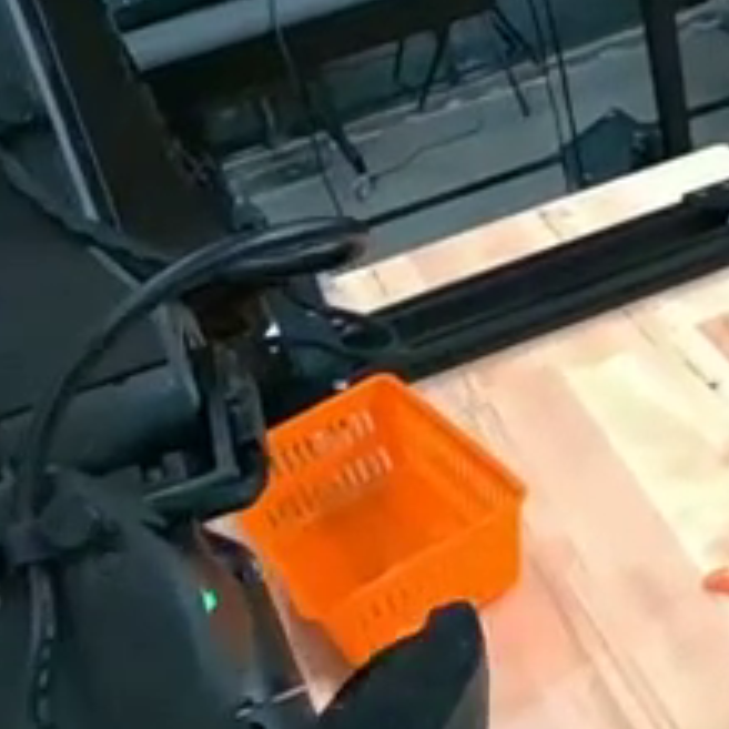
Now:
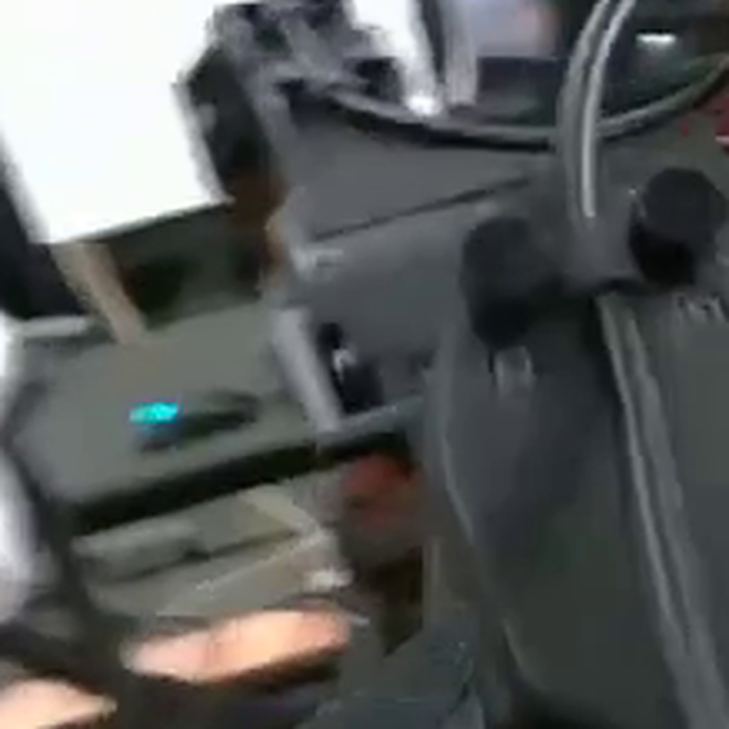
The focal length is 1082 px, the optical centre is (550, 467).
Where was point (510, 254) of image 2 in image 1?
moved
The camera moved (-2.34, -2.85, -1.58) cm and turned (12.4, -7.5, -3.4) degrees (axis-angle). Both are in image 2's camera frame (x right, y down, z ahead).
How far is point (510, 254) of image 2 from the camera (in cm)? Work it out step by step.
Same point in image 1: it moved, so can't triangulate
Depth: about 16.4 cm
